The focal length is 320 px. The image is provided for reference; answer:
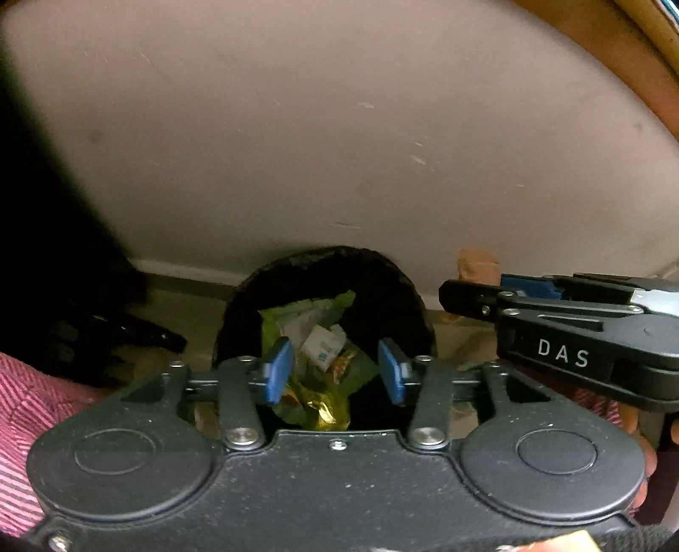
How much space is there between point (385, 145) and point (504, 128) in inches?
3.94

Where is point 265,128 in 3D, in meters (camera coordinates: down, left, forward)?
(-0.112, 0.057, 0.233)

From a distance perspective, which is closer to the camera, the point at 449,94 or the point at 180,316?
the point at 449,94

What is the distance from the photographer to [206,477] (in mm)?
46

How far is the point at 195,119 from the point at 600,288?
1.005 feet

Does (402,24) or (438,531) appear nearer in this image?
(438,531)

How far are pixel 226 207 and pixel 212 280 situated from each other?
0.701 feet

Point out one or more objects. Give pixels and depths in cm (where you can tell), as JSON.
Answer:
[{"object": "pale wall", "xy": [340, 149], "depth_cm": 25.3}, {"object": "green wrapper", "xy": [310, 310], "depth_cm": 44.1}, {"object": "black trash bin", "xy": [382, 272], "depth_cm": 42.2}, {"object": "scrap", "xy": [478, 266], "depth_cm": 17.1}, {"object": "gold wrapper", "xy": [327, 410]}]

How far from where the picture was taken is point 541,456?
4.6cm

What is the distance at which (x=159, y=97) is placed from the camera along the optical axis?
0.19 metres

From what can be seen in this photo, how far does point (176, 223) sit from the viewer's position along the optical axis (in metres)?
0.37

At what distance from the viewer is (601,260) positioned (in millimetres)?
398

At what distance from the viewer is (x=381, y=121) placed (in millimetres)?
221

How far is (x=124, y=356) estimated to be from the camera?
1.503ft

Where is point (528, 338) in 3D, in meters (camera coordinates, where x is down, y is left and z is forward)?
(0.026, -0.072, 0.102)

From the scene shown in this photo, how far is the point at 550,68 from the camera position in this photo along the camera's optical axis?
14.9 centimetres

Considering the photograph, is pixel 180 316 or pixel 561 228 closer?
pixel 561 228

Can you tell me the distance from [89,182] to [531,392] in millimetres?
425
